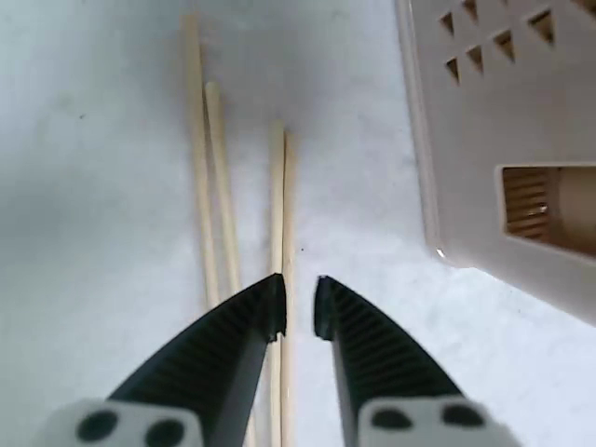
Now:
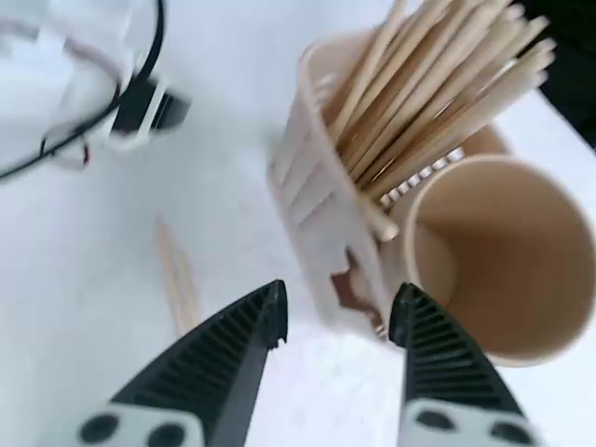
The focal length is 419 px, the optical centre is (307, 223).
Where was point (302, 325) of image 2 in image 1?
[393, 243]
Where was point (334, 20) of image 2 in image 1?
out of view
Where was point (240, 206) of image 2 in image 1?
[335, 20]
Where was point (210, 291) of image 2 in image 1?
[261, 159]
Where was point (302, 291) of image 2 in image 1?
[405, 189]
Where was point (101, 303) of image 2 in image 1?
[78, 138]
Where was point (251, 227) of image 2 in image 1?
[347, 64]
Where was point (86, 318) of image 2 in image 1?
[51, 159]
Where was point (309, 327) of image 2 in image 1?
[404, 248]
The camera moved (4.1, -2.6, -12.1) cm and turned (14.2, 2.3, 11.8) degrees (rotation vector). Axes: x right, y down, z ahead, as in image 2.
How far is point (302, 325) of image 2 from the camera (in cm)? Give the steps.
In image 1: (393, 243)
Lens distortion: small
With the camera's turn undone = (393, 243) rotated by (-14.2, -2.3, -11.8) degrees = (392, 332)
Shift in x = 392 − 302 = 90 px
Pixels from centre = 392 − 307 = 85 px
Depth = (focal length × move right − pixels from centre × move ahead) ÷ shift = (419 × 4.1 − 85 × (-12.1)) ÷ 90 = (1717.9 − (-1028.5)) ÷ 90 = 2746.4 ÷ 90 = 30.5 cm
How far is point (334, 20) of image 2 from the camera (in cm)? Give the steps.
In image 1: out of view, so can't triangulate
Depth by eye ≈ 35.6 cm
